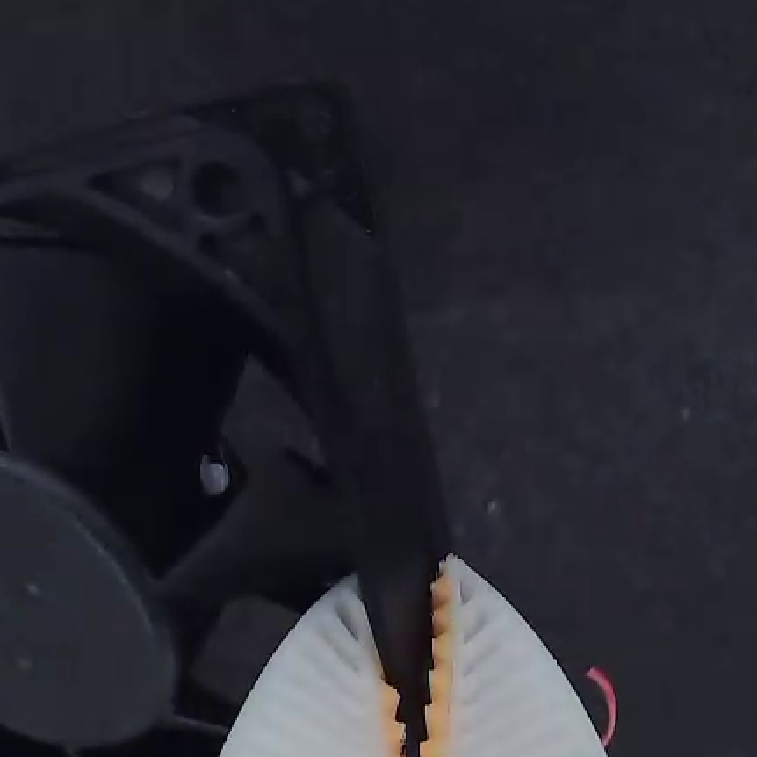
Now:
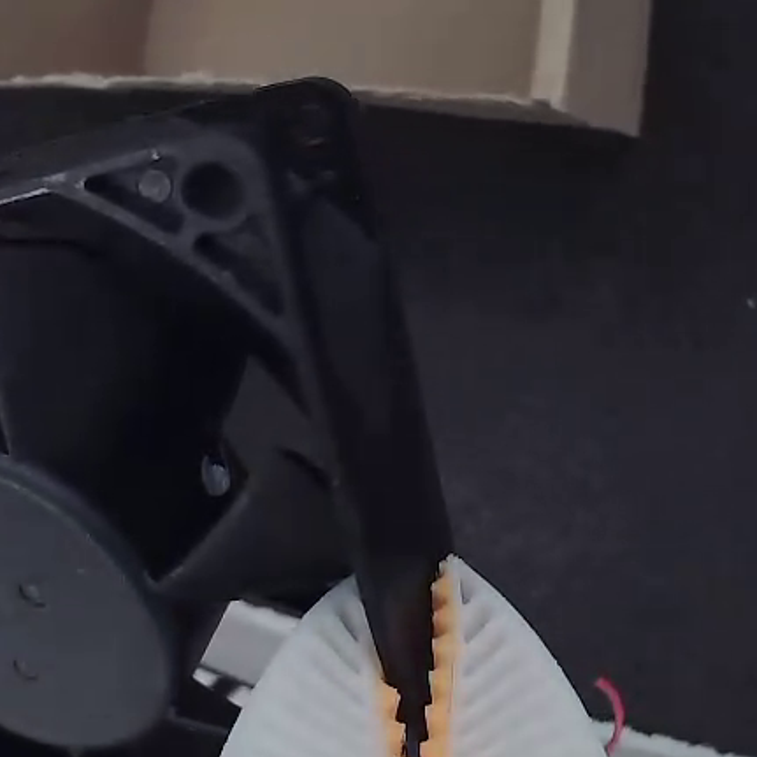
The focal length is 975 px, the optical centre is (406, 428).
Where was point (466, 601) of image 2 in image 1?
moved
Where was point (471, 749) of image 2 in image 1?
moved
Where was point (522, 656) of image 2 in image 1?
moved
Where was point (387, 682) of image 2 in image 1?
moved
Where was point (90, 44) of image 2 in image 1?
out of view
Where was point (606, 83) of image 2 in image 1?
out of view
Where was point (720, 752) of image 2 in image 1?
out of view
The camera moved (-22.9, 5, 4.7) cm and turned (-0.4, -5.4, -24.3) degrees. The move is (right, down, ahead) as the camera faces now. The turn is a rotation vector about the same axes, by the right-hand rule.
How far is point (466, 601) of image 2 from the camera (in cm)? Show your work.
Same point in image 1: it moved, so can't triangulate
Depth ~ 13.0 cm
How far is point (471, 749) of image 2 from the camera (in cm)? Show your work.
Same point in image 1: it moved, so can't triangulate
Depth ~ 11.3 cm
